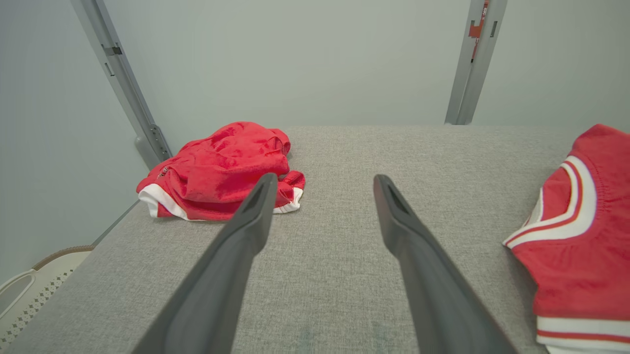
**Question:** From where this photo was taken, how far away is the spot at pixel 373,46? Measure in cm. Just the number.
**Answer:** 60.1

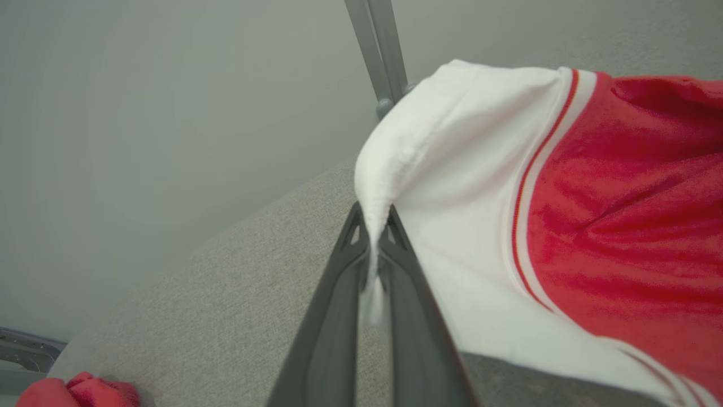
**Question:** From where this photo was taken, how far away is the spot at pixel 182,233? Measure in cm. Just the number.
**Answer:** 58.1

